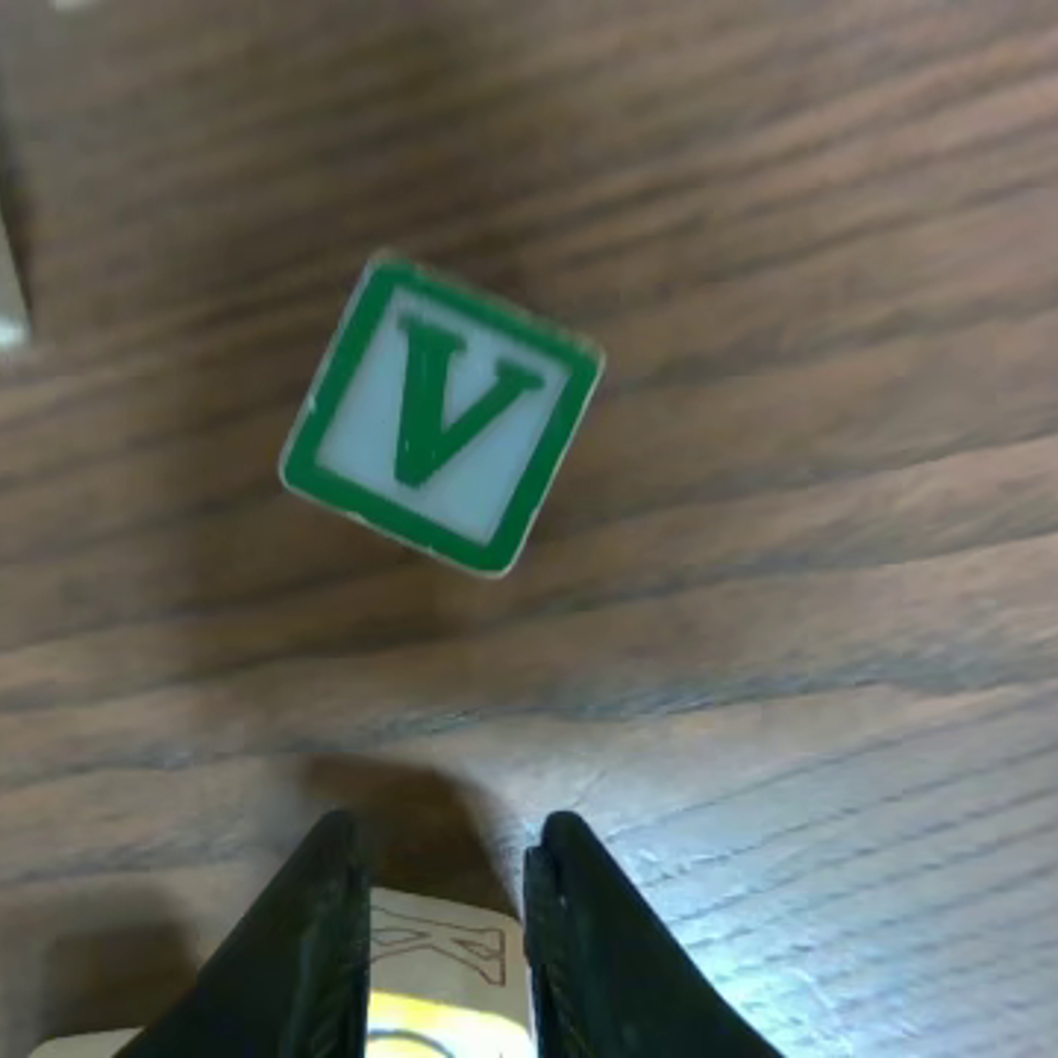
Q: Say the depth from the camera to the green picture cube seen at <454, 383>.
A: roughly 11.1 cm
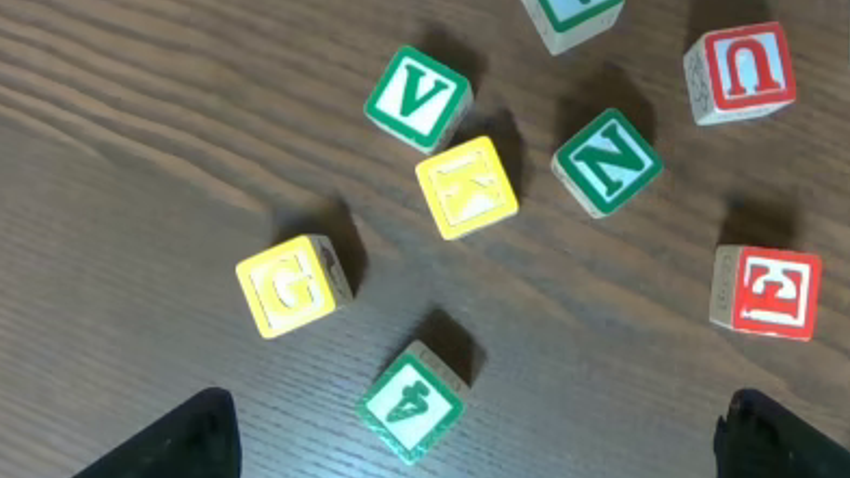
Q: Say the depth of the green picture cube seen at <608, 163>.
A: roughly 25.5 cm
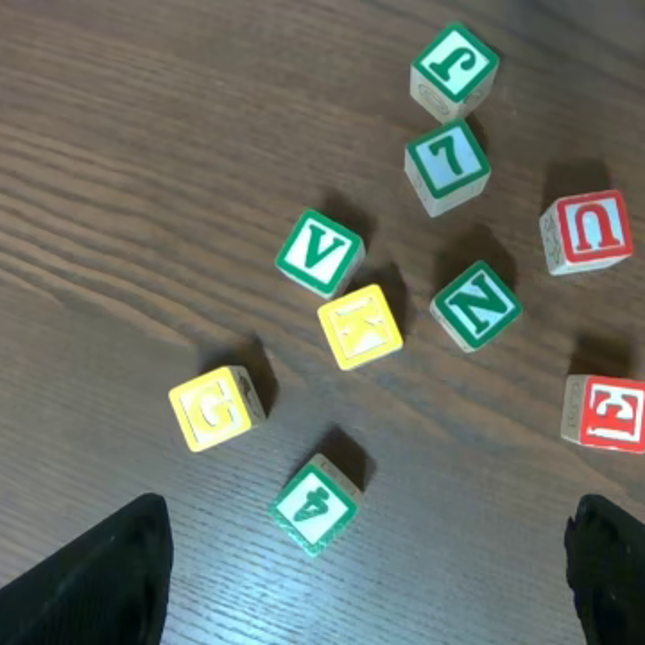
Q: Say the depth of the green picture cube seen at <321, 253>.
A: roughly 26.1 cm
